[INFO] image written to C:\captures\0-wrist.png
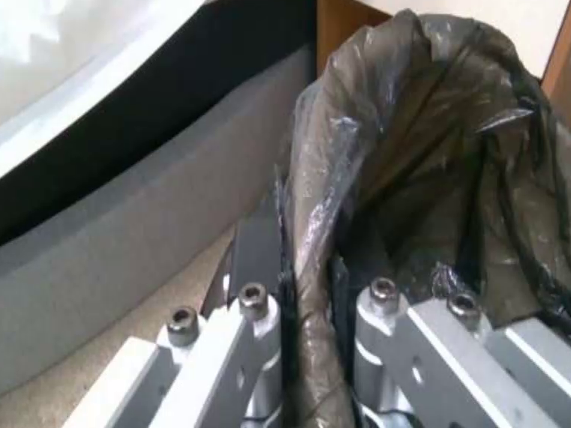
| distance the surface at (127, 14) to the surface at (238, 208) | 42 centimeters |
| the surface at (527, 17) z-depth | 45 centimeters |
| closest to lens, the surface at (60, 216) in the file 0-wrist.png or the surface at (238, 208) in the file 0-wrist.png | the surface at (60, 216) in the file 0-wrist.png |
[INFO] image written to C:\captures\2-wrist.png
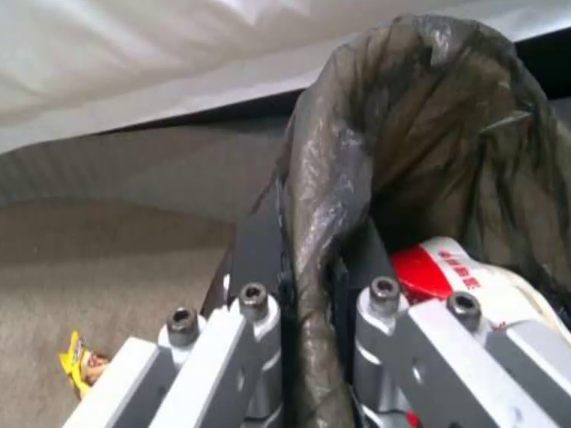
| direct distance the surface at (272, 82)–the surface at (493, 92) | 26 centimeters |
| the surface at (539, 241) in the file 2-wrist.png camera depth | 20 centimeters |
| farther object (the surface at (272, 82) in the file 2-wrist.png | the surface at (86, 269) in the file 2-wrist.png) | the surface at (86, 269) in the file 2-wrist.png |
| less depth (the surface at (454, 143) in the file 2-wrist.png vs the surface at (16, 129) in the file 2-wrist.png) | the surface at (454, 143) in the file 2-wrist.png |
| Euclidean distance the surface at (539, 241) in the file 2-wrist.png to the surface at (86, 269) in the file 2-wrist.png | 68 centimeters |
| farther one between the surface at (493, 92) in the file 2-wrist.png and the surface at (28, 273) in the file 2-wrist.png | the surface at (28, 273) in the file 2-wrist.png |
